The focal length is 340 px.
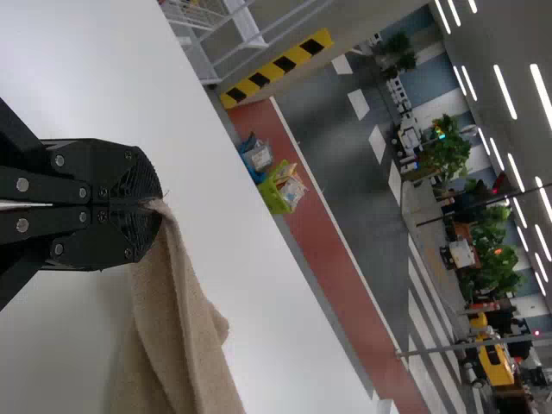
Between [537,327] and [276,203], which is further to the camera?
[537,327]

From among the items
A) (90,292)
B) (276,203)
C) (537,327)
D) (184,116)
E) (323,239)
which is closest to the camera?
(90,292)

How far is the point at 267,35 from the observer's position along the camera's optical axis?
1956 mm

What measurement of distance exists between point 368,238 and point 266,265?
369.7 cm

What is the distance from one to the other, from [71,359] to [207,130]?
354mm

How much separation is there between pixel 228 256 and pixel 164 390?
0.645ft

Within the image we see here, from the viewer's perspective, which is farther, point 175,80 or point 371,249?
point 371,249

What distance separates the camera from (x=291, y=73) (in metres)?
2.288

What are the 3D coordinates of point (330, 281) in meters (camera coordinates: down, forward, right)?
(0.618, 2.687, 0.439)

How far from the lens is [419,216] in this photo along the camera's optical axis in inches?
299.04

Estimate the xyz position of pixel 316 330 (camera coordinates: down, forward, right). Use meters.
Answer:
(0.217, 0.578, 0.070)

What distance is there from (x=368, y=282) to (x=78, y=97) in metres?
3.434

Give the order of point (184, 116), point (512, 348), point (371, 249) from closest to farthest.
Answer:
1. point (184, 116)
2. point (371, 249)
3. point (512, 348)

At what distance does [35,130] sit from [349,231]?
3.412 metres

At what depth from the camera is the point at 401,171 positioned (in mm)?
8452

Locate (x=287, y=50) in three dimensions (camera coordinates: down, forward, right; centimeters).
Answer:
(-89.7, 197.5, 7.2)

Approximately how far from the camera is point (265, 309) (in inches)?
19.04

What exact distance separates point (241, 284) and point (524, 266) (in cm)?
1085.9

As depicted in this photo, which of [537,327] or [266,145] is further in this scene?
[537,327]

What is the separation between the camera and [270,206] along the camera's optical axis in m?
2.132

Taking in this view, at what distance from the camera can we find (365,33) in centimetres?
215.4

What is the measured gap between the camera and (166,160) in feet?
1.391

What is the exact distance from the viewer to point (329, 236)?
3.011 meters
